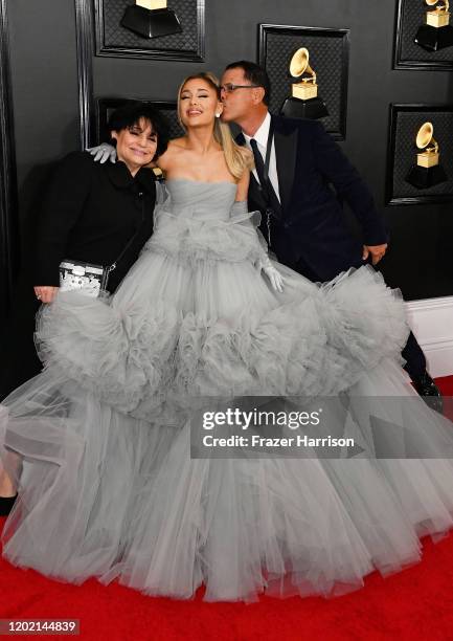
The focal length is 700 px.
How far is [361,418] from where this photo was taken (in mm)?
2777

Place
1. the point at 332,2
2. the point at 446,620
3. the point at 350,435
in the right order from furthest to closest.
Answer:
the point at 332,2, the point at 350,435, the point at 446,620

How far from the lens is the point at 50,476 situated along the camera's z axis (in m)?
2.51

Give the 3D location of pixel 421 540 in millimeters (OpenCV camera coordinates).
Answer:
(749, 848, 2711)

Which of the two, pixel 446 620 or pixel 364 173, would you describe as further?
pixel 364 173

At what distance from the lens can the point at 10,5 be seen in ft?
10.1

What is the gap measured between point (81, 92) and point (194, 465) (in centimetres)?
186

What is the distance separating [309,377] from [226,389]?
0.31 m

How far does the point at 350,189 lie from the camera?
3.36 metres

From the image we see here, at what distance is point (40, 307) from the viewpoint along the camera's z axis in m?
2.87

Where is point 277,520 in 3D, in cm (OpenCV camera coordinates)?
(17, 68, 240)

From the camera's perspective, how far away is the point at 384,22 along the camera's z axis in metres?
3.92

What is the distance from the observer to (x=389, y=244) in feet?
14.0

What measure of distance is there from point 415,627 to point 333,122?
8.76 ft

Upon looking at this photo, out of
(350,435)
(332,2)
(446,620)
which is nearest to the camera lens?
(446,620)

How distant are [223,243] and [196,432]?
764mm

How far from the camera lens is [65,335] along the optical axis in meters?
2.54

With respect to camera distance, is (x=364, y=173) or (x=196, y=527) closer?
(x=196, y=527)

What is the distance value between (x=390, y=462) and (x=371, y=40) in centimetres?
242

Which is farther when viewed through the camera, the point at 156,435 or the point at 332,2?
the point at 332,2

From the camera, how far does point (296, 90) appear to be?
146 inches

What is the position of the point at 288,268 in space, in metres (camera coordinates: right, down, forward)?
(0.26, -0.22, 3.00)

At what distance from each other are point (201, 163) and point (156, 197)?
0.24 metres
